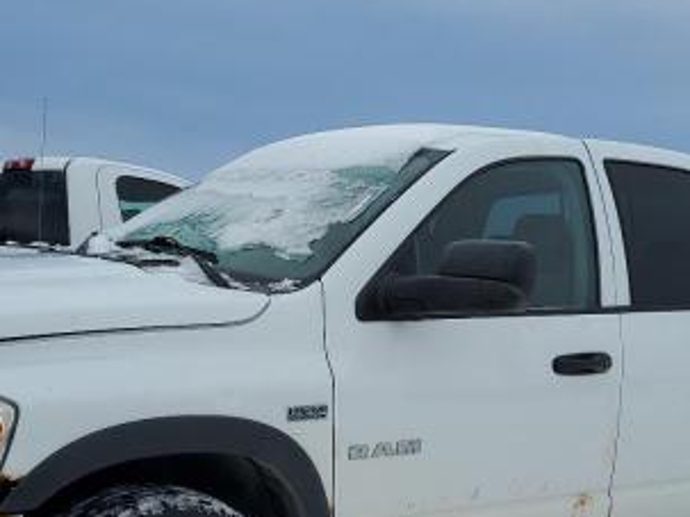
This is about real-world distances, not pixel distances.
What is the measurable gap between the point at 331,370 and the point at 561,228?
4.16 feet

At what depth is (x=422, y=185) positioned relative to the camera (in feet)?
12.1

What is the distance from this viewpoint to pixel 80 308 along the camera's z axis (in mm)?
2957

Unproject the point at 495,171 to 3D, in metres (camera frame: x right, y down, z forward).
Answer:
(0.51, -0.29, 3.94)

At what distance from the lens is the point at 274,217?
381cm

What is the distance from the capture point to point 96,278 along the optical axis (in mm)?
3274

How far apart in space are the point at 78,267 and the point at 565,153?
5.85 ft

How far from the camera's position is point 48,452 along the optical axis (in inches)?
109

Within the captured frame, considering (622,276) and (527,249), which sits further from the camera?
(622,276)

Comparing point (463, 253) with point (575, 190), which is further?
point (575, 190)

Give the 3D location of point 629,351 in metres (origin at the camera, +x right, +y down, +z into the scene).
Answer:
(0.98, 0.32, 3.99)

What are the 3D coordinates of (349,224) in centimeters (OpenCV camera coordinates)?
(1, -10, 356)

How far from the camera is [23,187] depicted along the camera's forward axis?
8.27 metres

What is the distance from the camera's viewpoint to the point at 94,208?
7.99m

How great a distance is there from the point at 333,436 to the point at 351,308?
38 cm

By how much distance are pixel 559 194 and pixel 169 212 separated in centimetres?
144

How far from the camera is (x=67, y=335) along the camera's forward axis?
9.53 feet

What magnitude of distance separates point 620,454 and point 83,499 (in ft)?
6.31

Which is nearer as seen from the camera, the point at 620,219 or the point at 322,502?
the point at 322,502

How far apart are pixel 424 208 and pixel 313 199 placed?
0.40m

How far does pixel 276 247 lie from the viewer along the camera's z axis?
360 cm
